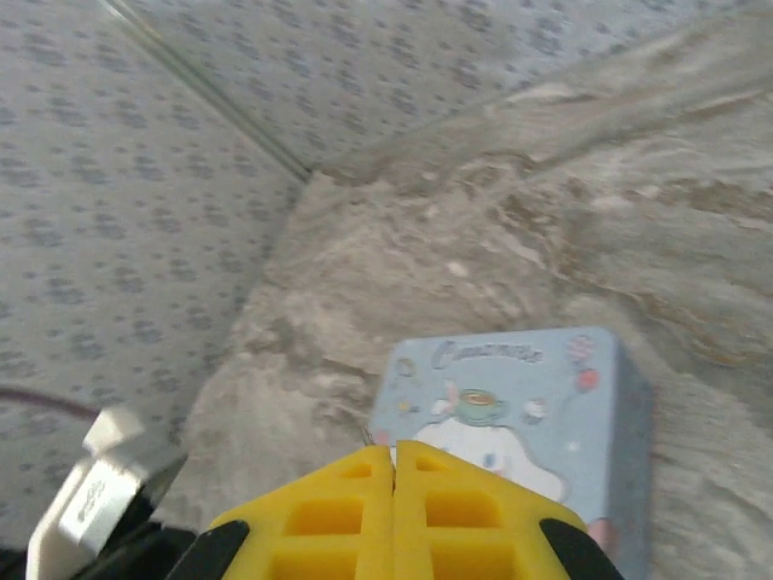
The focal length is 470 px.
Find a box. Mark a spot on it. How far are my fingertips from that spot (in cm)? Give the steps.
Where the fingertips would meet: at (393, 469), depth: about 9.3 cm
Box: at (544, 407), depth: about 26.6 cm
Forward = object depth - fingertip depth = 26.6 - 9.3 = 17.3 cm
Right of the fingertips: about 8.7 cm
Down from the fingertips: about 3.1 cm
Total distance = sqrt(forward^2 + right^2 + down^2) = sqrt(17.3^2 + 8.7^2 + 3.1^2) = 19.6 cm
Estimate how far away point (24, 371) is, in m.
0.650
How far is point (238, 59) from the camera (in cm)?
75.8
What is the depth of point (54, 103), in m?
0.685
